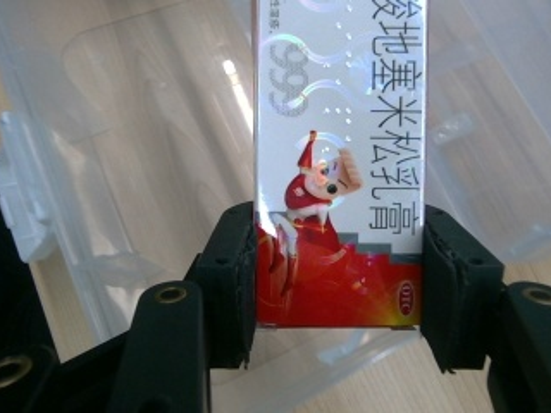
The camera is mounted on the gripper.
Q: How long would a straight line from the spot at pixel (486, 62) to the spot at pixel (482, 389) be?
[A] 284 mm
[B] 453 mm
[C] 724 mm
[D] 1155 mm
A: A
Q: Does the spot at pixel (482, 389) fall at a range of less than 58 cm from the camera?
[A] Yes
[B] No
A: A
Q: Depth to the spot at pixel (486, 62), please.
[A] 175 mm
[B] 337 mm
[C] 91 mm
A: B
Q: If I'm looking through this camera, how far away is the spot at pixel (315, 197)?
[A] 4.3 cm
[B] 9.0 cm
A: B
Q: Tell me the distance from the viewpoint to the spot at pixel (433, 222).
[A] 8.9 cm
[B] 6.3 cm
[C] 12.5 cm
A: A
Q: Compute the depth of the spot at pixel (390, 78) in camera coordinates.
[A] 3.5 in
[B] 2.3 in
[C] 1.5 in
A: A
